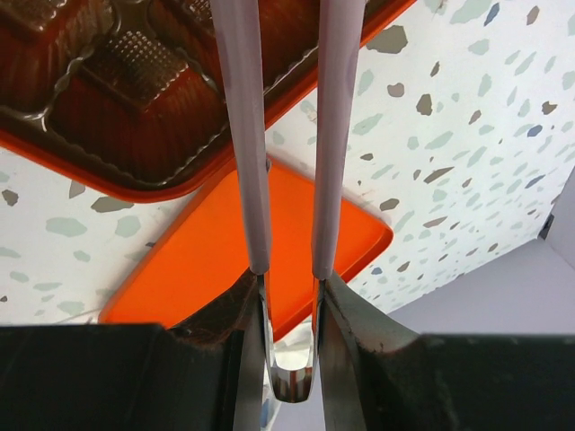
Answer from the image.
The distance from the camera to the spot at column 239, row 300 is 9.5 centimetres.
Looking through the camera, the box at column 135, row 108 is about 15.1 centimetres away.
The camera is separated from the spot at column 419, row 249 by 37.7 centimetres.
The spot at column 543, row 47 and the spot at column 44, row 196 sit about 30.3 centimetres from each other.
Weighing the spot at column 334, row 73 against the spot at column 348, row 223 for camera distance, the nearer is the spot at column 334, row 73.
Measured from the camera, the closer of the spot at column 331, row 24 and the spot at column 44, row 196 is the spot at column 331, row 24.
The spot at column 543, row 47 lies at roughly 22.2 centimetres from the camera.
